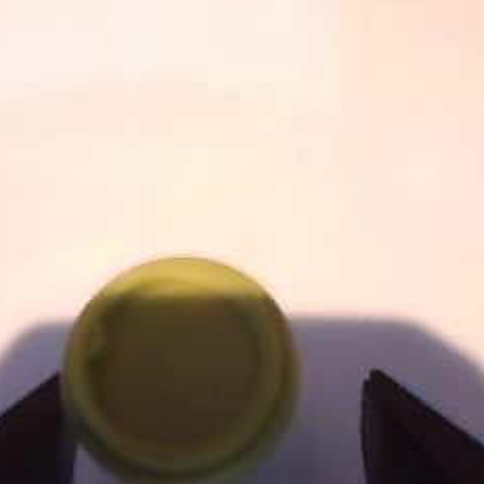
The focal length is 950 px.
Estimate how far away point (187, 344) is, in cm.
12.3
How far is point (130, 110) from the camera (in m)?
0.177
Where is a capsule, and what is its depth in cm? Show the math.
Position in the image: (181, 371)
Opposite edges: (61, 374), (298, 374)
Span in the image = 298 − 61 = 237 px
Actual span ≈ 3.0 cm
Depth = focal length × actual span ÷ span in the image = 950 × 3.0 ÷ 237 = 12.0 cm
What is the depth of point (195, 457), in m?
0.117
